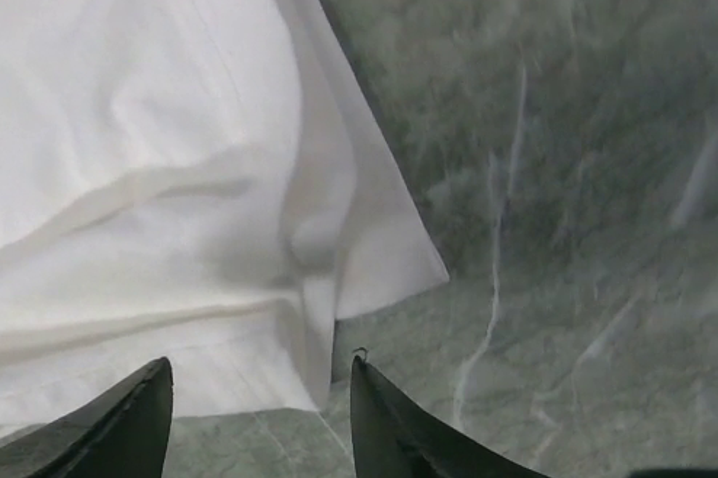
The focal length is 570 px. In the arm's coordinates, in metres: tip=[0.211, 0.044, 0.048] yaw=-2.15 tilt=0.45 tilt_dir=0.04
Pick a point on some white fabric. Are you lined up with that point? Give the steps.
White fabric: pixel (85, 169)
Going straight down, the gripper lands at: (296, 305)
Gap right in the picture ≈ -0.069 m
Gap up in the picture ≈ 0.038 m
Picture right, in the arm's axes = (cos(yaw), sin(yaw)) = (cos(-2.15), sin(-2.15)) = (-0.547, -0.837)
Picture up, in the arm's axes = (-sin(yaw), cos(yaw)) = (0.837, -0.547)
Move = gap right · picture right + gap up · picture up = -0.069 · (-0.547, -0.837) + 0.038 · (0.837, -0.547) = (0.070, 0.037) m
Target = tip + move = (0.211, 0.044) + (0.070, 0.037) = (0.281, 0.081) m
Length of the move = √(0.070² + 0.037²) = 0.079 m
Lined up (within 0.02 m)? 0.079 ≥ 0.02, so no
